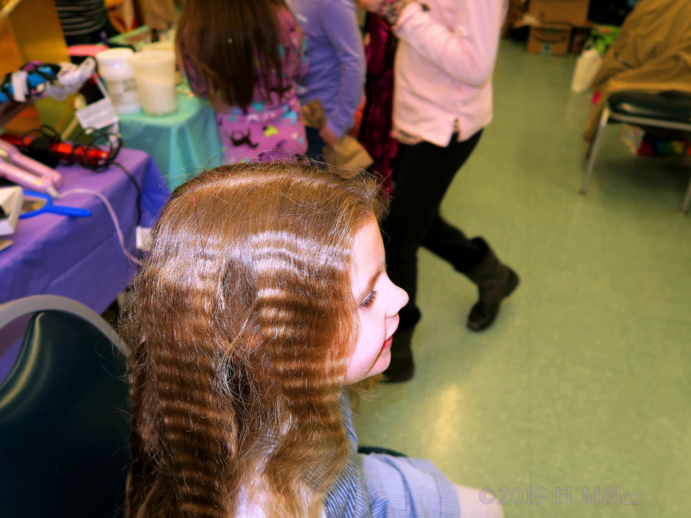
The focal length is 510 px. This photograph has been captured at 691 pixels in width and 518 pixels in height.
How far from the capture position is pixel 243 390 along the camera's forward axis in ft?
1.89

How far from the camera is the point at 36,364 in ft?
2.21

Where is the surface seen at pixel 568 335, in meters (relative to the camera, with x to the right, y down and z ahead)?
(0.77, 0.27, 1.79)

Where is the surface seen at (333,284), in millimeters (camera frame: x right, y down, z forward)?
(-13, 28, 553)

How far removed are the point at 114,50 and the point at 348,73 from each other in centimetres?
79

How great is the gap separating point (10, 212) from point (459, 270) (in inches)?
51.1

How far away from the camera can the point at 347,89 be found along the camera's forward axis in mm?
1639

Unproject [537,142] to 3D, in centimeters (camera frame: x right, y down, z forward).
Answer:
(113, -69, 303)

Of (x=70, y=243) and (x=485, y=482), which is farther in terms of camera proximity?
(x=485, y=482)

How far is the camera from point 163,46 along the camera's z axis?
1876 mm

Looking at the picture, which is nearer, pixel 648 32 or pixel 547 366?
pixel 547 366

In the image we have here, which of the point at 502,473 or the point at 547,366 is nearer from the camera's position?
the point at 502,473

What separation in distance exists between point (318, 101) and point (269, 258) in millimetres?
1344

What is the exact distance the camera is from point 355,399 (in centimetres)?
87

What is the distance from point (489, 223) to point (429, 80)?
1.26 m

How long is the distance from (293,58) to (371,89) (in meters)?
0.51

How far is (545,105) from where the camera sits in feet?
11.4

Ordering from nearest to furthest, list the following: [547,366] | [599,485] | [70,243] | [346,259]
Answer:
[346,259] → [70,243] → [599,485] → [547,366]

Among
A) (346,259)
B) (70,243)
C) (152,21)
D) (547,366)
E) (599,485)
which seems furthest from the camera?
(152,21)

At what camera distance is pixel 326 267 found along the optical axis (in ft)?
1.79

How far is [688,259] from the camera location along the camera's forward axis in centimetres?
213

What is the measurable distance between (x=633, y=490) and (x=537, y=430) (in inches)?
10.4

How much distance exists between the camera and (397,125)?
1321 mm
